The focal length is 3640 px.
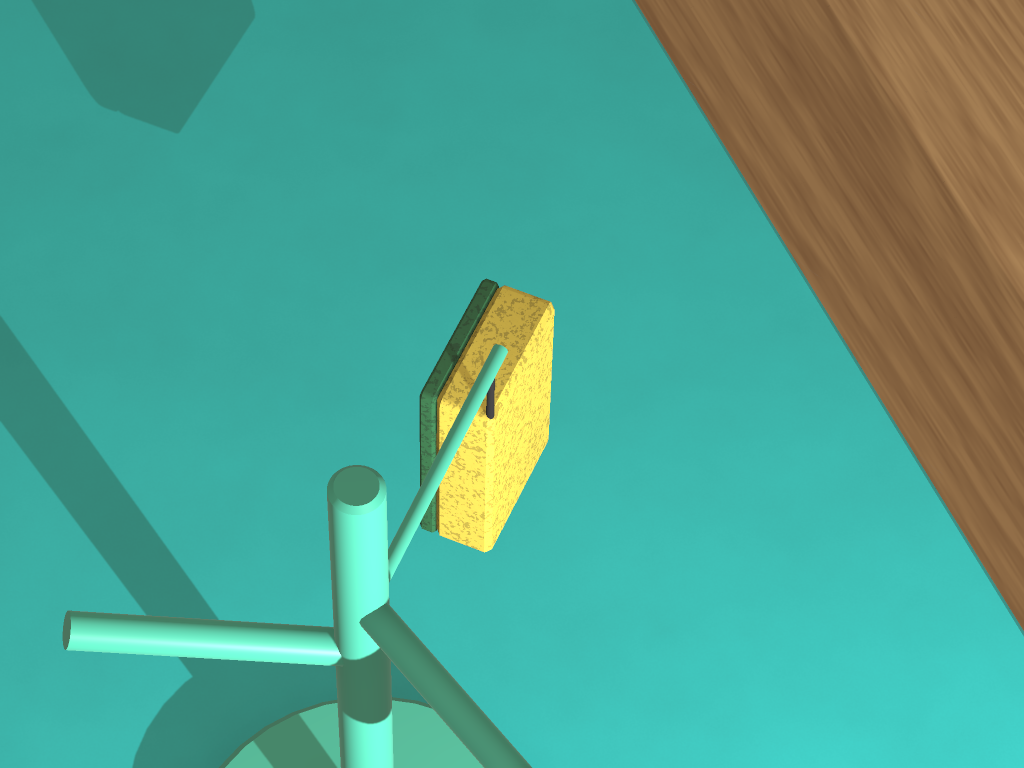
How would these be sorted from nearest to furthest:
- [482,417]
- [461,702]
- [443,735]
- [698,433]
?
[461,702] → [482,417] → [443,735] → [698,433]

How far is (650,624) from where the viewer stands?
4.489 ft

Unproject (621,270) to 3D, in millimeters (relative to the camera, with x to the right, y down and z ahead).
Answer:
(44, -45, 1461)

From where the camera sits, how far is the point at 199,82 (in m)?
1.512

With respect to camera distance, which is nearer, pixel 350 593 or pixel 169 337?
pixel 350 593

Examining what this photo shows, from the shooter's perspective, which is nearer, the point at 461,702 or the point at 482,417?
the point at 461,702

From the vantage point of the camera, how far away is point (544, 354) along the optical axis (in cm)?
127.2

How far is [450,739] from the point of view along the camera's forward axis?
52.11 inches

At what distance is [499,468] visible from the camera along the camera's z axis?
126.7 cm

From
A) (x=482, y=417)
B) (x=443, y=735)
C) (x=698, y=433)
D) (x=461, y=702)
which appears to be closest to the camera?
(x=461, y=702)

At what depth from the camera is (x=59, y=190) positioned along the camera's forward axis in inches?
58.25

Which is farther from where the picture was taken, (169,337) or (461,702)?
(169,337)

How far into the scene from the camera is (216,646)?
1.155 metres

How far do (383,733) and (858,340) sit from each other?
1021mm

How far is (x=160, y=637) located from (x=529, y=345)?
18.1cm

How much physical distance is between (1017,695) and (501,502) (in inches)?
8.46

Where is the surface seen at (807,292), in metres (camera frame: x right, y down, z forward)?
(0.118, -0.037, 1.456)

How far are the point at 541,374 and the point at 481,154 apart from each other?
234 mm

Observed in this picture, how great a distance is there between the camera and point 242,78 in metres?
1.514

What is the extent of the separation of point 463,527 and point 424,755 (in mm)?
89

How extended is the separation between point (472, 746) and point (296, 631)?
0.271ft

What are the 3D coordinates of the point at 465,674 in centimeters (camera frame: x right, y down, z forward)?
(-1.7, 10.8, 135.5)

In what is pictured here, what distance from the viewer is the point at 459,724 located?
1117 mm
